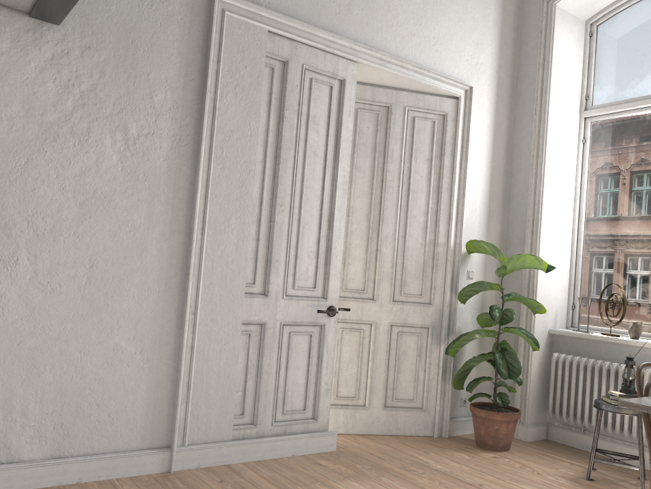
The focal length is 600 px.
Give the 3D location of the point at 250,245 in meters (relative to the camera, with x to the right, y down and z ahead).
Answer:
(-0.49, 0.01, 3.96)

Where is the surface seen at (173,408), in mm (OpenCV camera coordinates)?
(-916, 987, 3612)

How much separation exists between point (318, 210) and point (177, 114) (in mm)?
1196

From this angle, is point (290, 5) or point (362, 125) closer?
point (290, 5)

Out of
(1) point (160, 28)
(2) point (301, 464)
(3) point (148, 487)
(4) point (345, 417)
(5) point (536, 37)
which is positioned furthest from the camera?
(5) point (536, 37)

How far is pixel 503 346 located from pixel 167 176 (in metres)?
2.98

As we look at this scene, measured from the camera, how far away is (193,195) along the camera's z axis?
368 cm

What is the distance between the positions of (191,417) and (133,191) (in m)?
1.41

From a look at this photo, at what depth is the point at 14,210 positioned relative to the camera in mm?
3108

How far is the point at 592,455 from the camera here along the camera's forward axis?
411 cm

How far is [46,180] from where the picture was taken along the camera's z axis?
10.5 ft

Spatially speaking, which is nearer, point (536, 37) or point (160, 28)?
point (160, 28)

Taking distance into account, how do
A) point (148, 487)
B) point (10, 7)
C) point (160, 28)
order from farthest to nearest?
1. point (160, 28)
2. point (148, 487)
3. point (10, 7)

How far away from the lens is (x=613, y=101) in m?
5.25

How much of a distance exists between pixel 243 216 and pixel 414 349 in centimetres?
195

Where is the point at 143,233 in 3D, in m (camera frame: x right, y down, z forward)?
(-1.06, -0.06, 3.50)

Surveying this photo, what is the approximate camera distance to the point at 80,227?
10.8 ft

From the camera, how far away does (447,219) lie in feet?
16.5

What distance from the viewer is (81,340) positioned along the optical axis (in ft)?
10.8

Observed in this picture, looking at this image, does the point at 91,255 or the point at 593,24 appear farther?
the point at 593,24

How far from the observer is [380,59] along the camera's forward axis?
4.54 meters

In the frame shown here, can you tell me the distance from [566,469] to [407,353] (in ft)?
4.65

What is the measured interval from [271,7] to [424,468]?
324cm
